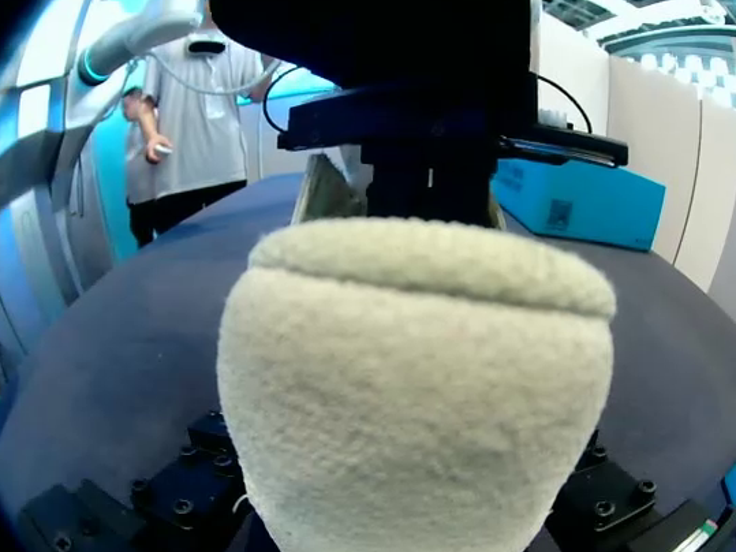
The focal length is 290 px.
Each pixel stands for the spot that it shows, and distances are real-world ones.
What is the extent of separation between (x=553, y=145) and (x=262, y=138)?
2.097m

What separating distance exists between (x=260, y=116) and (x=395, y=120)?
207.7cm

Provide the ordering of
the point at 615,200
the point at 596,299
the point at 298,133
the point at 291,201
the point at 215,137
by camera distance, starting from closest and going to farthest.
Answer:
the point at 596,299, the point at 298,133, the point at 615,200, the point at 291,201, the point at 215,137

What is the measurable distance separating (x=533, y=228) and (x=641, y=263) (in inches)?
8.22

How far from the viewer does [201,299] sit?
0.780 ft

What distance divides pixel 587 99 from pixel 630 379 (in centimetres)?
212.9

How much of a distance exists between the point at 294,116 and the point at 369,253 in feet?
0.278

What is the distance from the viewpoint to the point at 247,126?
5.652 ft

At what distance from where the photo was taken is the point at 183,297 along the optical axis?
0.242m

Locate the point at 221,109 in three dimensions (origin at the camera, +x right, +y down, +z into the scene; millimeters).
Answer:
(-540, -603, 821)

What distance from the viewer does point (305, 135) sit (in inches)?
3.90

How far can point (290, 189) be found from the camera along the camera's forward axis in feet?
2.214

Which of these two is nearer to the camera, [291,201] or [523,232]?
[523,232]

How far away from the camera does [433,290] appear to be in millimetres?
41

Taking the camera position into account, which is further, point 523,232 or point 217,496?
point 523,232

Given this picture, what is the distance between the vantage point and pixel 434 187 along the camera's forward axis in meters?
0.091

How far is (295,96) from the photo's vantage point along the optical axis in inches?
62.70

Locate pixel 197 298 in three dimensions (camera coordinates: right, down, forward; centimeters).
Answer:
(-16.3, 1.9, 23.9)

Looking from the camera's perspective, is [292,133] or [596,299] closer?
[596,299]

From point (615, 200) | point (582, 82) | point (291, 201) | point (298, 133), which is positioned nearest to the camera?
point (298, 133)

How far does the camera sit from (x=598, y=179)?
32.1 cm

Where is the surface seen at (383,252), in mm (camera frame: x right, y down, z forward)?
(2, -4, 42)
